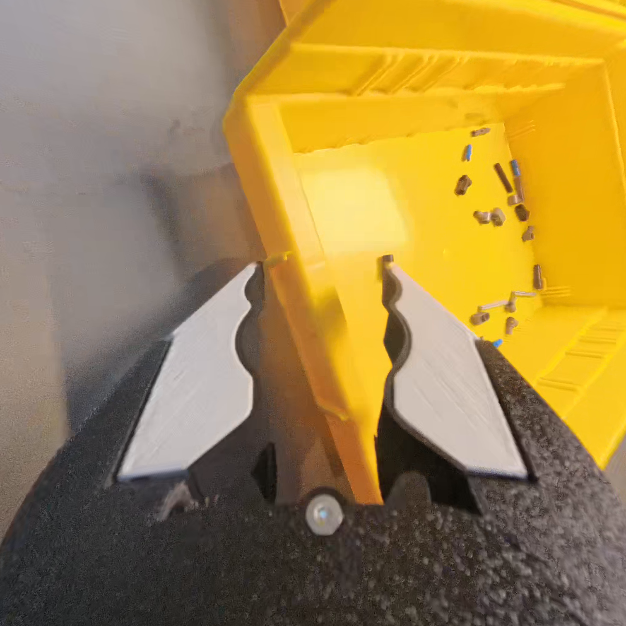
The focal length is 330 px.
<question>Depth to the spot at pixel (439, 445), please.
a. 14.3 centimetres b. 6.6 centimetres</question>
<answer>b.</answer>
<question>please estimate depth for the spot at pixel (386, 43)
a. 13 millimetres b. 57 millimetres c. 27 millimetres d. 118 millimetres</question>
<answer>d.</answer>
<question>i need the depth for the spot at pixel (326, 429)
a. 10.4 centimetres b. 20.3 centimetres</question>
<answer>b.</answer>
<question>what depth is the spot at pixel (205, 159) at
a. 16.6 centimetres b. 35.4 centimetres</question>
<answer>a.</answer>
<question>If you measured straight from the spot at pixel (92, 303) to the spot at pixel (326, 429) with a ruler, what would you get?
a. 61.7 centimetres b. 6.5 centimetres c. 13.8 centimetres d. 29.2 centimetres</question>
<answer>c.</answer>
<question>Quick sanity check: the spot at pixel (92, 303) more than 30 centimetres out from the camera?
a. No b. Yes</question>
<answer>a.</answer>
